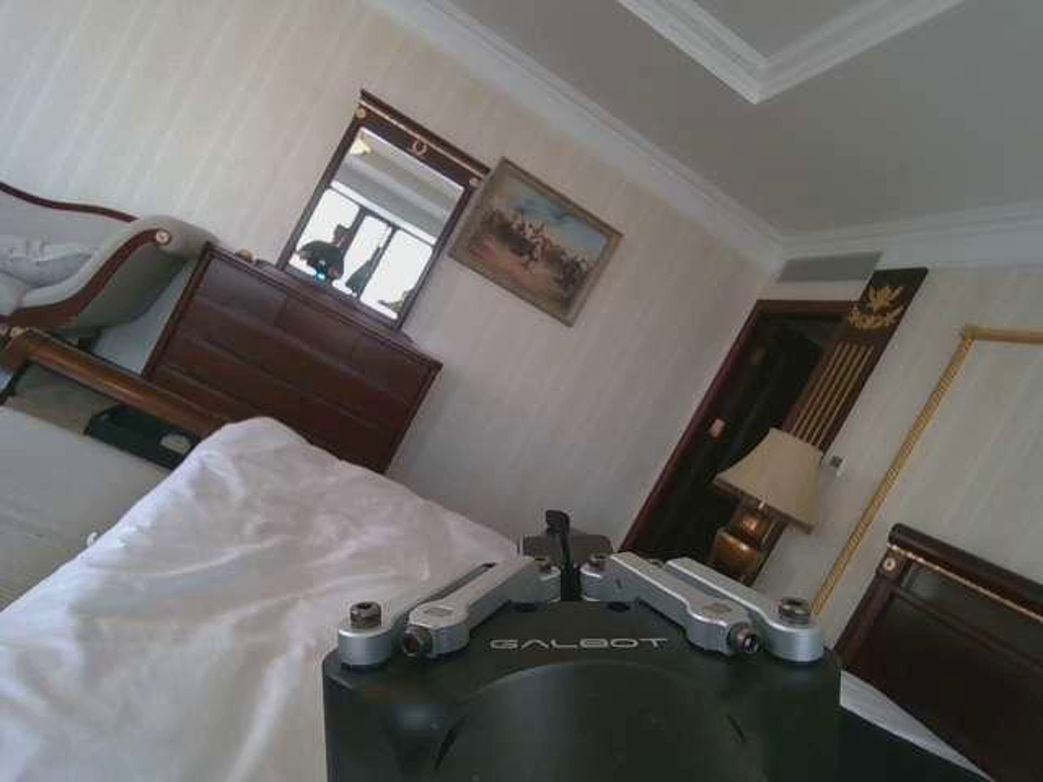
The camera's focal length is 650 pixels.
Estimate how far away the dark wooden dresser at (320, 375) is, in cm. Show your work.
Real size ≈ 113.2 cm
Endpoints: (177, 304), (410, 421)
Size in pixels = sqrt((410 - 177)^2 + (421 - 304)^2) = 261 px
Distance from the camera = focal length * real size / size in pixels = 650 * 113.2 / 261 = 281.9 cm
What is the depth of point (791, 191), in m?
3.29
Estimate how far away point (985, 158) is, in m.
2.34
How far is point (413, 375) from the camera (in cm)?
305.1
